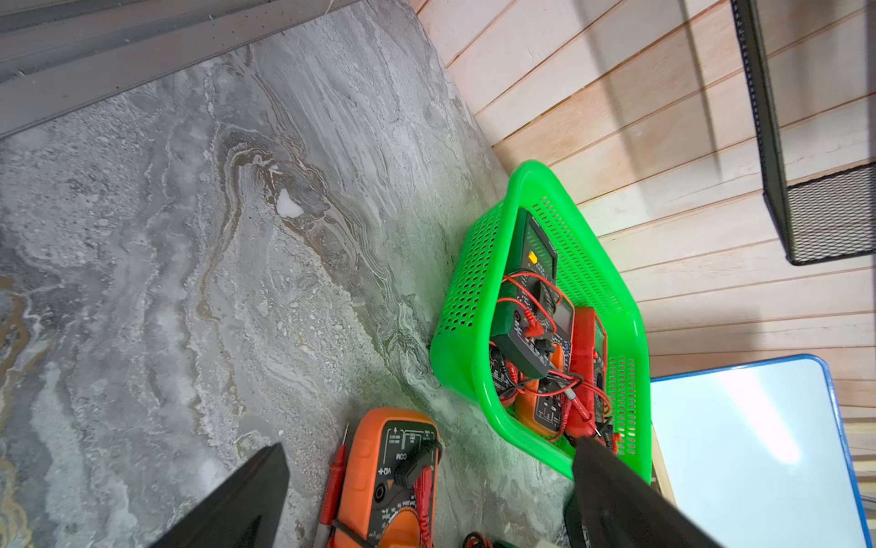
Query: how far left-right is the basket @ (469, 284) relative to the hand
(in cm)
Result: right by 3
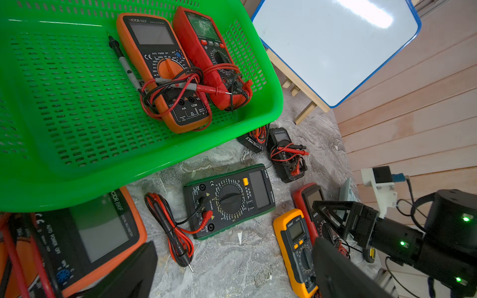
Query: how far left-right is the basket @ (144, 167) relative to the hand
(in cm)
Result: left by 8
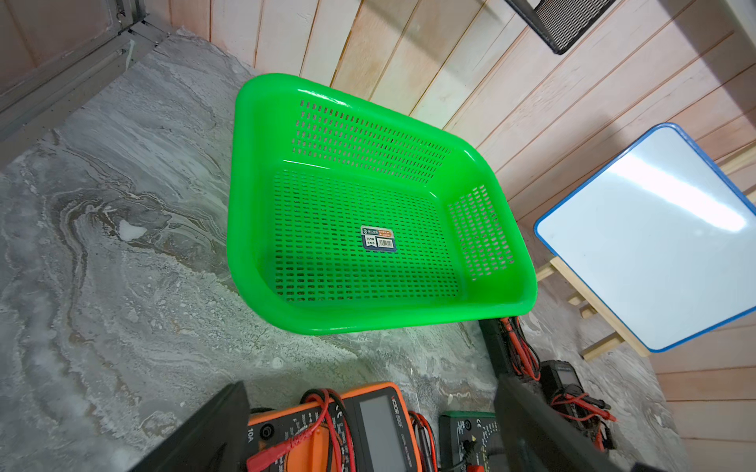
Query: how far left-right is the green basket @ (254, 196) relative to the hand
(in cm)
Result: left by 10
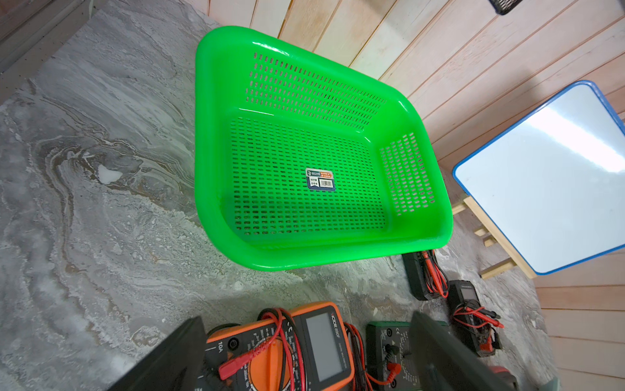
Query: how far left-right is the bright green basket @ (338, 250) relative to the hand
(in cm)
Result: right by 3
